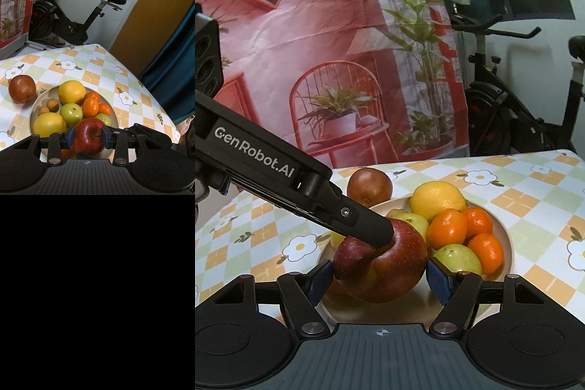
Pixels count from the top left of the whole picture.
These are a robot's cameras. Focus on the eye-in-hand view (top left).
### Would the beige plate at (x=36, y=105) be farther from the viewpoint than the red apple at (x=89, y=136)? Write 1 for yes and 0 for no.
1

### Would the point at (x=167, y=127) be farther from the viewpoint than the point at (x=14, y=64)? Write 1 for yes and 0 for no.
1

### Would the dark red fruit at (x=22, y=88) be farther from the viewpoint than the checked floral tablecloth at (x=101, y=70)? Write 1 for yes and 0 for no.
0

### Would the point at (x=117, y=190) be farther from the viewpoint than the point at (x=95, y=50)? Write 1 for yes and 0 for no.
0

